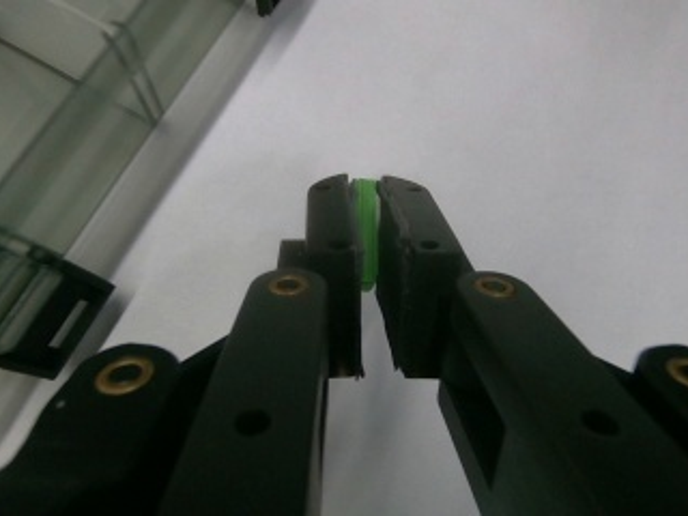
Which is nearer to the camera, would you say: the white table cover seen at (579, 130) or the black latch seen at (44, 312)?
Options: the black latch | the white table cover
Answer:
the black latch
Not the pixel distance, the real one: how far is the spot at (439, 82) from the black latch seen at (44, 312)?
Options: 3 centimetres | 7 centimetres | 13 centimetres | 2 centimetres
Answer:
13 centimetres
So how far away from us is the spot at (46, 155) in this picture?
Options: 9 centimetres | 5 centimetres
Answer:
9 centimetres
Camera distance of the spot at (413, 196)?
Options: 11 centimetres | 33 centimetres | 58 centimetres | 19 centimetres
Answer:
11 centimetres
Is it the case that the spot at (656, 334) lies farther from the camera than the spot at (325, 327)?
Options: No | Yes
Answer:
Yes
